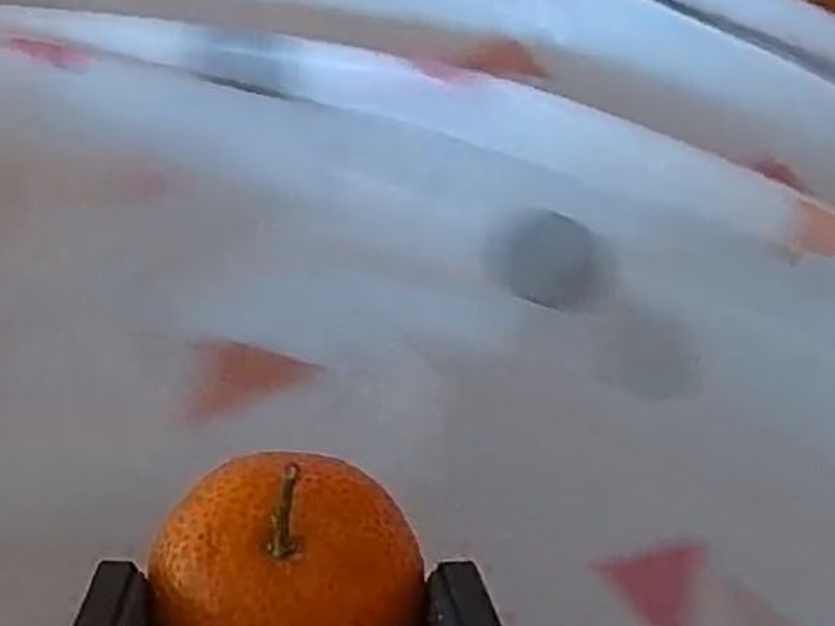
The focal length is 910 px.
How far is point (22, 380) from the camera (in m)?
0.197
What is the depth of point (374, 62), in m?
0.230
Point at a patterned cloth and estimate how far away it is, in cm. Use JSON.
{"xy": [815, 404], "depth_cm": 20.6}
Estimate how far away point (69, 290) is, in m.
0.213
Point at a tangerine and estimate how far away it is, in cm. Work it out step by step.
Pixel: (283, 569)
Endpoints: (153, 589), (421, 589)
Size in the image = 421 - 153 = 268 px
Physical size ≈ 3.5 cm
Distance = focal length × physical size / size in the image = 910 × 3.5 / 268 = 11.9 cm
